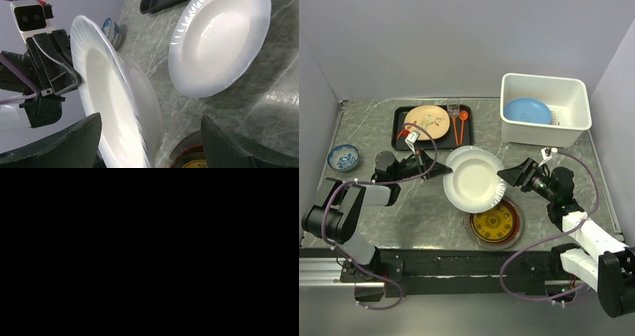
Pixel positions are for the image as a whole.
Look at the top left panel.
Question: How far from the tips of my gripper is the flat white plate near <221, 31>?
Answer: 22.3cm

